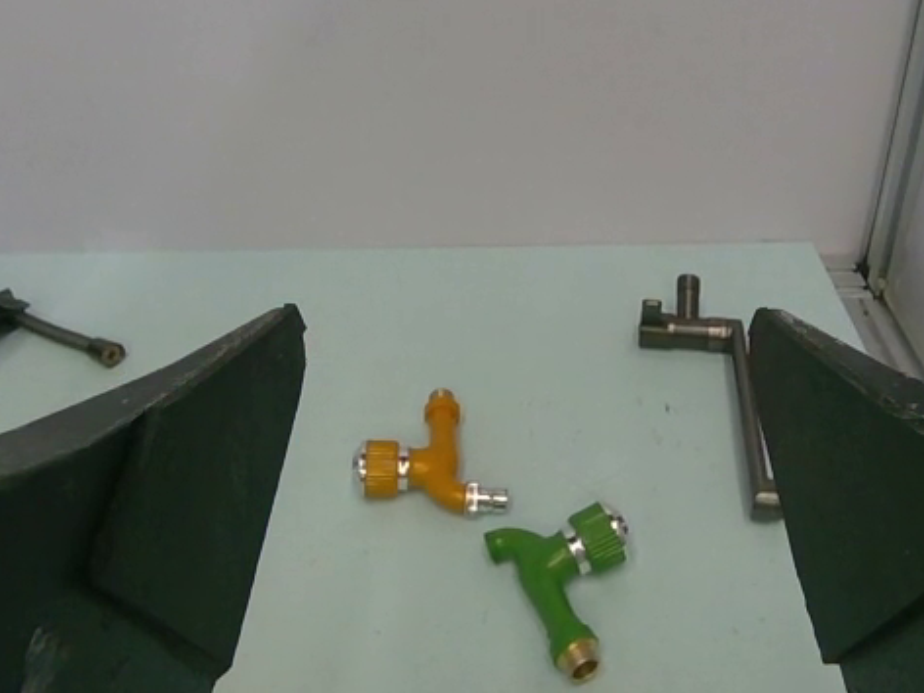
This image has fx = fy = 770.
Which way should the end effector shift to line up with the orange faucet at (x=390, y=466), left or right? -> left
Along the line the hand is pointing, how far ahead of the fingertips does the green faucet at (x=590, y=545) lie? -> 0.064 meters
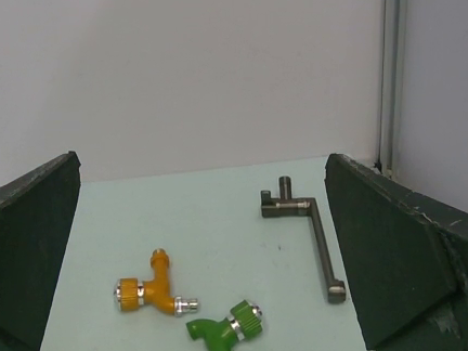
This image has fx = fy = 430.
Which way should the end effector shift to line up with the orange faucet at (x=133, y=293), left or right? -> left
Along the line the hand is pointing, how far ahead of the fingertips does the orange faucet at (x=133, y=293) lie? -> 0.079 meters
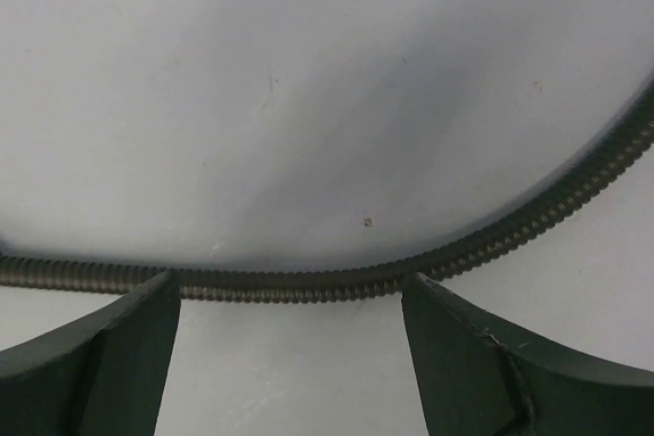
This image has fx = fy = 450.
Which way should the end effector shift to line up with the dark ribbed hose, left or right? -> right
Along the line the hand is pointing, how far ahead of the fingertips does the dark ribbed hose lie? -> 0.056 meters
